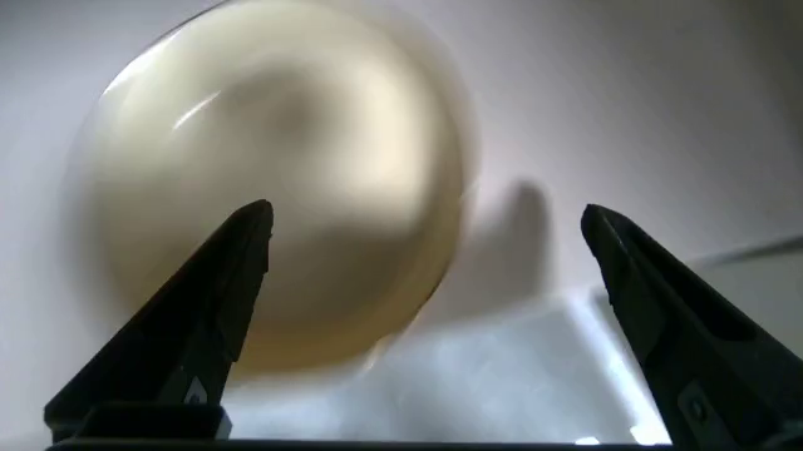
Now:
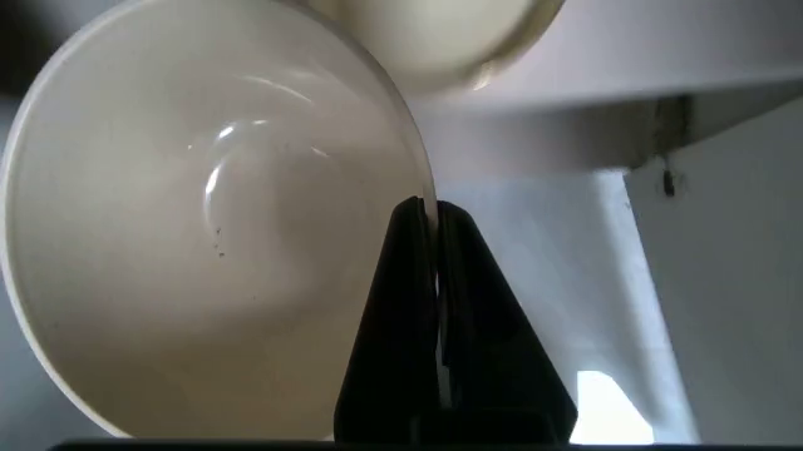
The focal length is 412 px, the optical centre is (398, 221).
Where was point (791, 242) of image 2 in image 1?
out of view
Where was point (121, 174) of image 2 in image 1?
out of view
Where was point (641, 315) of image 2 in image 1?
[641, 427]
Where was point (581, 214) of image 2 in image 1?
[543, 325]
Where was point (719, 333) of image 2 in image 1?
out of view
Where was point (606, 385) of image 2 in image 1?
out of view
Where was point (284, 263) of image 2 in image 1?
out of view
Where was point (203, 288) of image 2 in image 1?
out of view
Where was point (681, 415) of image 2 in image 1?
out of view
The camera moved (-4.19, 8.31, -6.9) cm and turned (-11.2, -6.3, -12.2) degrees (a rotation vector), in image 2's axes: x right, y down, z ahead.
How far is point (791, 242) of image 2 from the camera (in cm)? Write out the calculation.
Same point in image 1: out of view, so can't triangulate
Depth by eye ~ 27.4 cm
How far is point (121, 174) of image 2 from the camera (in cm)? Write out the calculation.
Same point in image 1: out of view, so can't triangulate
Depth by eye ~ 14.6 cm
